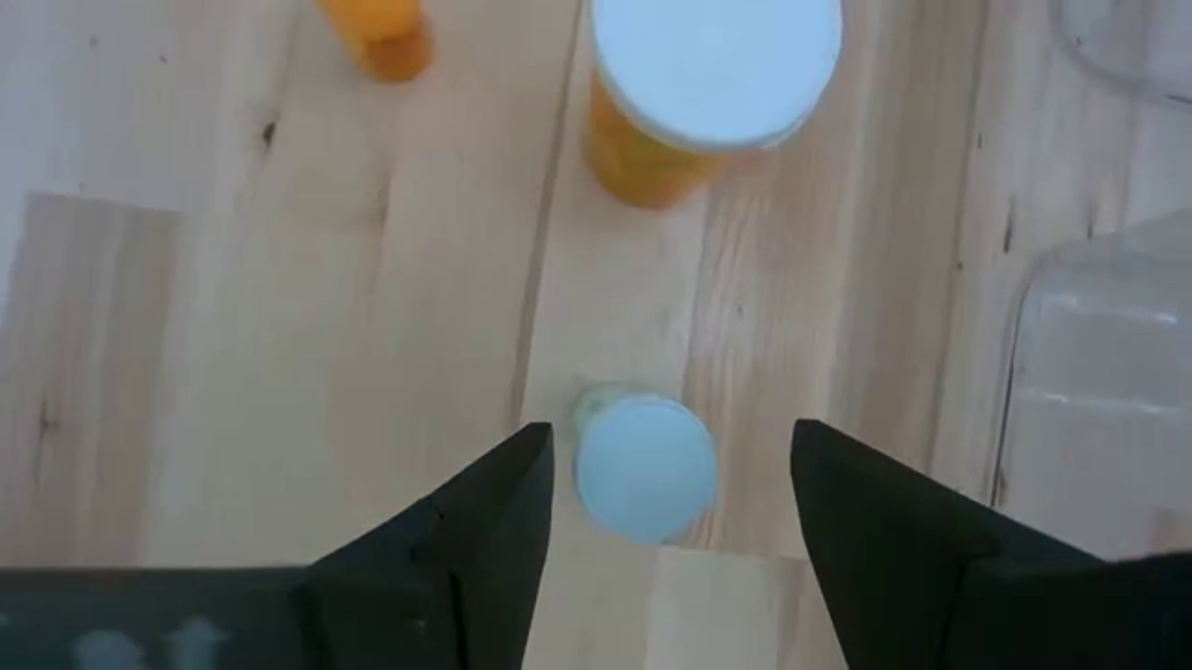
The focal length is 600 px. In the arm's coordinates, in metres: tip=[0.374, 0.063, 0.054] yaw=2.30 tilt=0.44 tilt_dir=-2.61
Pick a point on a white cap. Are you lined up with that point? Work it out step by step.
White cap: pixel (647, 464)
Where the gripper would land: (654, 439)
Error right in the picture ≈ -0.002 m
Error up in the picture ≈ -0.005 m
Picture right, in the arm's axes = (cos(yaw), sin(yaw)) = (cos(2.30), sin(2.30)) = (-0.666, 0.746)
Picture up, in the arm's axes = (-sin(yaw), cos(yaw)) = (-0.746, -0.666)
Move = error right × picture right + error up × picture up = -0.002 × (-0.666, 0.746) + (-0.005) × (-0.746, -0.666) = (0.005, 0.002) m
New position = tip + move = (0.374, 0.063) + (0.005, 0.002) = (0.379, 0.065) m
Distance to move = √(0.005² + 0.002²) = 0.005 m
Lined up (within 0.02 m)? 0.005 < 0.02, so yes
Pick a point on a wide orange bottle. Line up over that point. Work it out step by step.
Wide orange bottle: pixel (712, 84)
Where the gripper would land: (654, 439)
Error right in the picture ≈ 0.009 m
Error up in the picture ≈ 0.062 m
Picture right, in the arm's axes = (cos(yaw), sin(yaw)) = (cos(2.30), sin(2.30)) = (-0.666, 0.746)
Picture up, in the arm's axes = (-sin(yaw), cos(yaw)) = (-0.746, -0.666)
Move = error right × picture right + error up × picture up = 0.009 × (-0.666, 0.746) + 0.062 × (-0.746, -0.666) = (-0.052, -0.035) m
New position = tip + move = (0.374, 0.063) + (-0.052, -0.035) = (0.322, 0.028) m
Distance to move = √((-0.052)² + (-0.035)²) = 0.063 m
Lined up before moving (within 0.02 m)? 0.063 ≥ 0.02, so no
